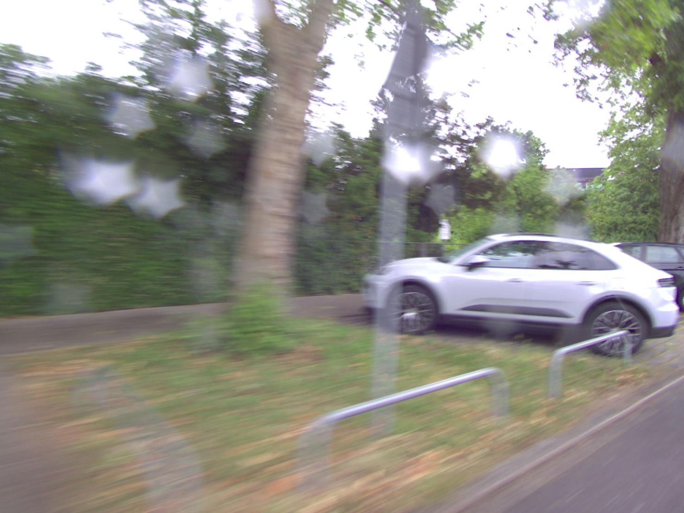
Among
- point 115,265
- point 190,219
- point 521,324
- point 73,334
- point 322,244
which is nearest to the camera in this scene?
point 73,334

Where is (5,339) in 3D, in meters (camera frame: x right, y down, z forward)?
(-4.14, 0.98, 5.84)

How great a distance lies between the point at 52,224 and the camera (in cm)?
743

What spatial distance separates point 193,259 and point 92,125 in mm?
2738

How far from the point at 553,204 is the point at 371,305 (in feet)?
45.3

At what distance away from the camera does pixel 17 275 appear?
23.7 ft

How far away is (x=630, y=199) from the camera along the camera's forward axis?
25.3 metres

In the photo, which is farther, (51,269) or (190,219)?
(190,219)

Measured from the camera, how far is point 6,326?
6.64 metres

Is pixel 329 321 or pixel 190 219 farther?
pixel 190 219

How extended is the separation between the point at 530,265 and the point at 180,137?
6.14 meters

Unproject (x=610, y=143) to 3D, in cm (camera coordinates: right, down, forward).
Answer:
(1577, -639, 2647)

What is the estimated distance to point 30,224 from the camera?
7390 mm

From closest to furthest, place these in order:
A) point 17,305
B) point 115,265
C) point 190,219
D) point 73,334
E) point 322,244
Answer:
1. point 73,334
2. point 17,305
3. point 115,265
4. point 190,219
5. point 322,244

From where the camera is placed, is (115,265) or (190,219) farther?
(190,219)

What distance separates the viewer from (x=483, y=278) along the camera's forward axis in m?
6.82

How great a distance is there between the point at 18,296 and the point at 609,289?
8.72 m

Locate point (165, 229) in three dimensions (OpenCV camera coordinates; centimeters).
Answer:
(-323, -48, 859)

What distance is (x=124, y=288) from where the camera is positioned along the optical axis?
326 inches

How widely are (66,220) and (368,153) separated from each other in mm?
7745

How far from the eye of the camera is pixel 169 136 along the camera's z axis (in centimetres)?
823

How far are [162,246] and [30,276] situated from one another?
2023 mm

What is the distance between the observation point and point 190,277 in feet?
28.9
